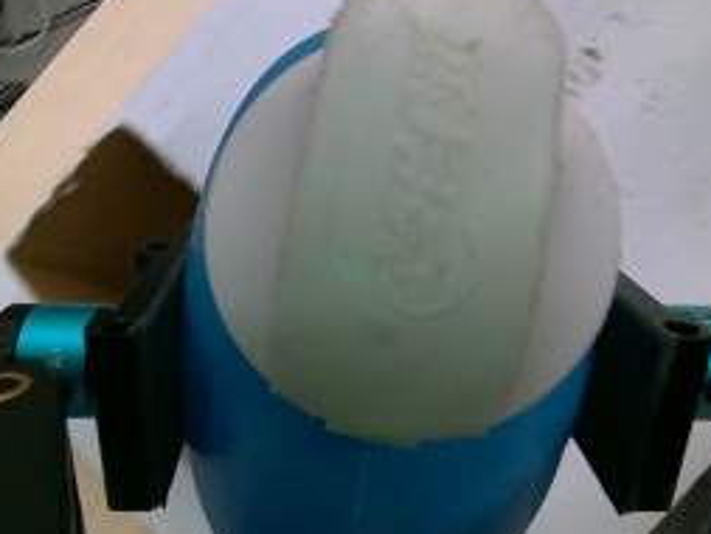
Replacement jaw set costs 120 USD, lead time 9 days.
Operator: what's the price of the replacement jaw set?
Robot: 120 USD
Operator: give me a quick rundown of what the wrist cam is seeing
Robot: A blue rounded container with a whitish top sits between two black gripper jaws, with a pale translucent strip with raised lettering across the top. Behind it are a white surface, a brown cardboard piece or box on the left, and a light wood-toned edge. Some cables are visible in the top left corner.
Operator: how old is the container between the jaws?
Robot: Can't tell its age from the photo
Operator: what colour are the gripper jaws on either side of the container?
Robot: Black
Operator: Compute the depth of the blue shoulder @ column 366, row 498 in camera coordinates.
Robot: Roughly 8.0 centimeters.
